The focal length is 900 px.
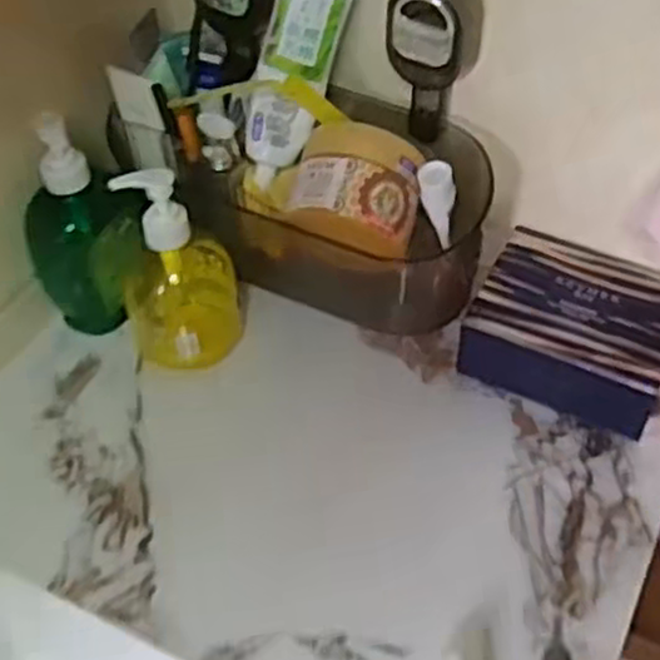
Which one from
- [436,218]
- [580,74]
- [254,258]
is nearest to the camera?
[580,74]

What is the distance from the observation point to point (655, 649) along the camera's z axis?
1123mm

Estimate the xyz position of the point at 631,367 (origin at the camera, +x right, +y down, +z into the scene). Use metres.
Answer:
(0.216, 0.027, 0.633)

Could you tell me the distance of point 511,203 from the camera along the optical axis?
73.1 cm

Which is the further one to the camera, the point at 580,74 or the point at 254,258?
the point at 254,258

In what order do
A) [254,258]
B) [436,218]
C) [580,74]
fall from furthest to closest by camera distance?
[254,258] > [436,218] > [580,74]

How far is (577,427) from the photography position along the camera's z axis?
675mm

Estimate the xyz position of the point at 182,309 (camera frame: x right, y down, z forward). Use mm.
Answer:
(-117, -17, 733)

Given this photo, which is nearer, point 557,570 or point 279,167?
point 557,570

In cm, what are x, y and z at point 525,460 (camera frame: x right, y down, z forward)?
(14.5, 9.6, 66.2)

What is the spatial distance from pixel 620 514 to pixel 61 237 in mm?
456

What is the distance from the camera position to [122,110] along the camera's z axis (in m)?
0.69

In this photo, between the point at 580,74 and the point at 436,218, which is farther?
the point at 436,218

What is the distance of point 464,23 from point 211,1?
207 millimetres

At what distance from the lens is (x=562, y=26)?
58.0 cm

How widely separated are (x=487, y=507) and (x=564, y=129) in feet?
0.91

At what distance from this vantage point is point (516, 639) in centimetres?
57.7

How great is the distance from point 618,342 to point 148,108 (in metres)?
0.39

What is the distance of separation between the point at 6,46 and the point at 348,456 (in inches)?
15.17

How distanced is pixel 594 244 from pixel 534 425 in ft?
0.48

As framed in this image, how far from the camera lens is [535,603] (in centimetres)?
59.1

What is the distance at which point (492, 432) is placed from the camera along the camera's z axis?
68.3 centimetres

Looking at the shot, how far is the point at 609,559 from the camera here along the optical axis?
60.7 centimetres
